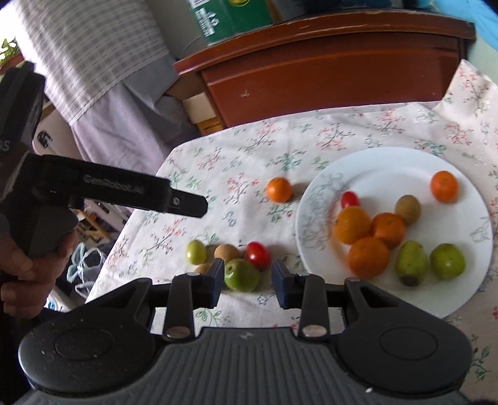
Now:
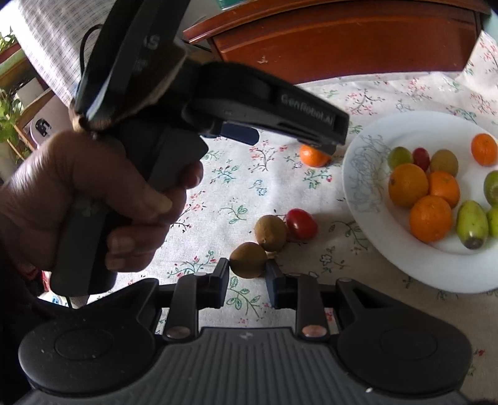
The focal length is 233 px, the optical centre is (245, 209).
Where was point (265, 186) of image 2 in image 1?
[235, 217]
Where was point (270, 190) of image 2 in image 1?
[239, 222]
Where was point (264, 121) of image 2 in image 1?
moved
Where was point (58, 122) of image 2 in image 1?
[59, 135]
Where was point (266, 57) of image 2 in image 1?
[248, 91]
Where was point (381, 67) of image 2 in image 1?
[357, 99]
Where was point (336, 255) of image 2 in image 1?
hidden
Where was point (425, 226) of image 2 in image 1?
[359, 265]
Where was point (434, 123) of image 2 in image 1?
[397, 159]
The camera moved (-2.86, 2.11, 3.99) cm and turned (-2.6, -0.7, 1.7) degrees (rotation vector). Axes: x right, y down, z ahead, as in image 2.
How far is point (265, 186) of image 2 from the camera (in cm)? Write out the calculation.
In image 1: (235, 217)
Lens distortion: small
Corrected for the turn = (235, 217) rotated by (2.6, 0.7, -1.7) degrees = (238, 207)
Parallax in x = 238 - 265 = -27 px
Pixels from centre = 238 - 245 = -7 px
Depth = (focal length × move right - pixels from centre × move ahead) / parallax = (233 × (-2.86) - (-7) × 3.99) / (-27) = (-666.38 - (-27.93)) / (-27) = -638.45 / (-27) = 23.6 cm
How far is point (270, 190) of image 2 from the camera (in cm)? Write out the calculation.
In image 1: (239, 222)
Lens distortion: small
Corrected for the turn = (239, 222) rotated by (2.6, 0.7, -1.7) degrees = (242, 212)
Parallax in x = 242 - 270 = -28 px
Pixels from centre = 242 - 245 = -3 px
Depth = (focal length × move right - pixels from centre × move ahead) / parallax = (233 × (-2.86) - (-3) × 3.99) / (-28) = (-666.38 - (-11.97)) / (-28) = -654.41 / (-28) = 23.4 cm
